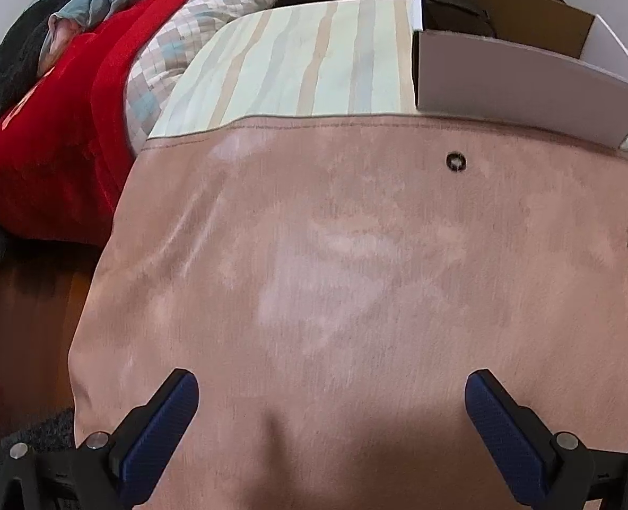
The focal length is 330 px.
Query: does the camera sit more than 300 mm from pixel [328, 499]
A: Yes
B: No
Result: B
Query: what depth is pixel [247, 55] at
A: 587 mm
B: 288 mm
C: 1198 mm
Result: B
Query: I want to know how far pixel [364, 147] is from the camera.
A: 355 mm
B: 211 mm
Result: B
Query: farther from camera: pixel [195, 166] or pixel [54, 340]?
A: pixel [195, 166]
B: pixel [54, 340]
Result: B
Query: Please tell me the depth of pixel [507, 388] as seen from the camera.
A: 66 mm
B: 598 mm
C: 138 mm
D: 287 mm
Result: C
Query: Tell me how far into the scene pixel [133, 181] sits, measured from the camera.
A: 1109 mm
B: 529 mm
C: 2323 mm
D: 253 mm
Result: D
